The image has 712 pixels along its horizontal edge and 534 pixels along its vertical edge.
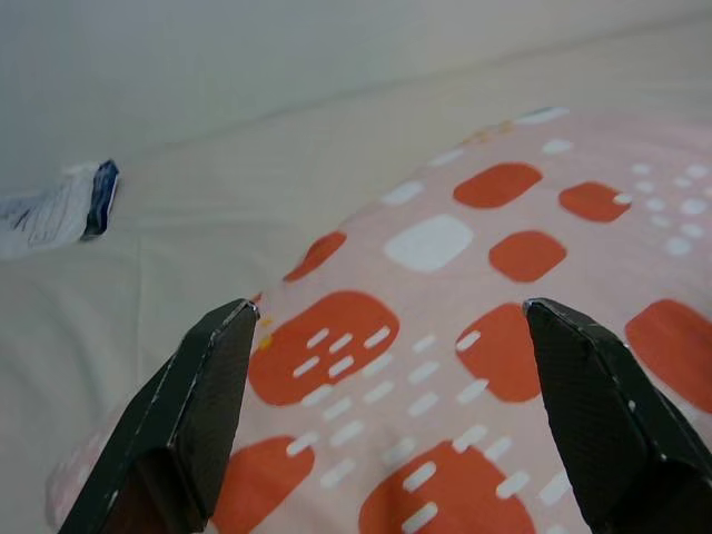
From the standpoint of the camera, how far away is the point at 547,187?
32.4cm

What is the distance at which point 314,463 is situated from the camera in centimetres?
21.7

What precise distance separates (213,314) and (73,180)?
84.4 cm

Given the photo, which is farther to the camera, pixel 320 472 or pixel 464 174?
pixel 464 174

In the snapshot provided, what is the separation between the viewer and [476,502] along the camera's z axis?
0.636 feet

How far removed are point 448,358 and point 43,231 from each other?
74.8 centimetres

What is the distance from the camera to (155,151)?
31.64 inches

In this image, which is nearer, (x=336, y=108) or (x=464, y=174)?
(x=464, y=174)

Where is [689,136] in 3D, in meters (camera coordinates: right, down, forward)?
(0.259, -0.103, 0.353)

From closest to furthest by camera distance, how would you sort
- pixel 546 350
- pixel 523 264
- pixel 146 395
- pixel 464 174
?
1. pixel 146 395
2. pixel 546 350
3. pixel 523 264
4. pixel 464 174

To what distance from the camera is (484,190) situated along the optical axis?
0.333 metres

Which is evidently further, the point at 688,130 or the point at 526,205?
the point at 688,130

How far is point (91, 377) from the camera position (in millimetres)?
500

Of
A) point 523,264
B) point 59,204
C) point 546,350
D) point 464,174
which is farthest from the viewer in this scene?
point 59,204

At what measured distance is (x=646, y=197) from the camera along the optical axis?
30.4 centimetres

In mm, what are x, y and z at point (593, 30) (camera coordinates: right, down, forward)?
(438, -446, 843)

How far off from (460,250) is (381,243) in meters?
0.056

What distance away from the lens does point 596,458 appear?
0.076 m

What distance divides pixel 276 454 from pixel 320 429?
0.98 inches

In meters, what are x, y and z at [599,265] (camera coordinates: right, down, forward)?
(0.142, -0.001, 0.268)

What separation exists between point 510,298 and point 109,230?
65.6cm

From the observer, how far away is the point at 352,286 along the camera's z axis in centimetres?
29.2

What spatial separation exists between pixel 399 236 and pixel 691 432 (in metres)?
0.252
